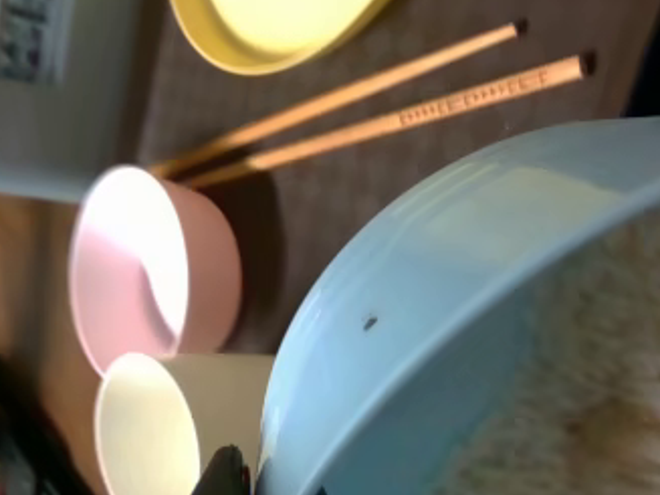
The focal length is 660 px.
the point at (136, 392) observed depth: 28.6 centimetres.
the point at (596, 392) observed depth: 14.0 centimetres.
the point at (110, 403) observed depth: 28.8 centimetres.
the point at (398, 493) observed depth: 13.2 centimetres.
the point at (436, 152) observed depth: 27.0 centimetres.
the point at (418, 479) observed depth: 13.4 centimetres.
